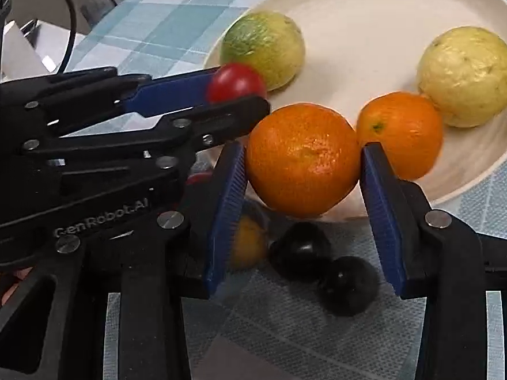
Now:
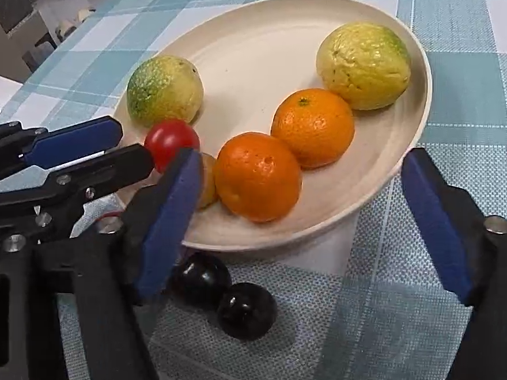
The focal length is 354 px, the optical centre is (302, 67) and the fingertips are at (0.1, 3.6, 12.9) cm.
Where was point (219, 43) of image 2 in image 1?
[316, 4]
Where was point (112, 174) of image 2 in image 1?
[231, 121]
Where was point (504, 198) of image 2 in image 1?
out of view
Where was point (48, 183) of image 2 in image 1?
[160, 127]
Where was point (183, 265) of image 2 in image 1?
[286, 235]
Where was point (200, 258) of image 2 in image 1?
[302, 231]
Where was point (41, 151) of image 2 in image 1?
[146, 97]
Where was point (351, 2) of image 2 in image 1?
out of view
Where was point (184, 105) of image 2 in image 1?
[286, 66]
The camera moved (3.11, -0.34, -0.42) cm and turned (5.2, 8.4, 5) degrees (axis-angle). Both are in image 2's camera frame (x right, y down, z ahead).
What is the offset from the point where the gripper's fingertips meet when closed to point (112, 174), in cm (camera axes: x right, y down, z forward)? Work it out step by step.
In image 1: (231, 121)
Lens distortion: too large to triangulate
Depth by eye ~ 13.9 cm
Right of the camera ~ -8.6 cm
Down from the camera ~ 4.9 cm
Offset = (right, down, depth) - fingertips = (-8.6, 4.9, 13.9) - (0.1, 3.6, 12.9) = (-8.7, 1.3, 1.0) cm
Would closing now pinch that exact spot? no
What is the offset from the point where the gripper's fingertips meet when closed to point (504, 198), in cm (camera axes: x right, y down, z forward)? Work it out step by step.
In image 1: out of view, so can't triangulate
Depth by eye ~ 13.3 cm
Right of the camera ~ 9.1 cm
Down from the camera ~ 6.0 cm
Offset = (right, down, depth) - fingertips = (9.1, 6.0, 13.3) - (0.1, 3.6, 12.9) = (9.0, 2.4, 0.4) cm
Would closing now pinch that exact spot? no
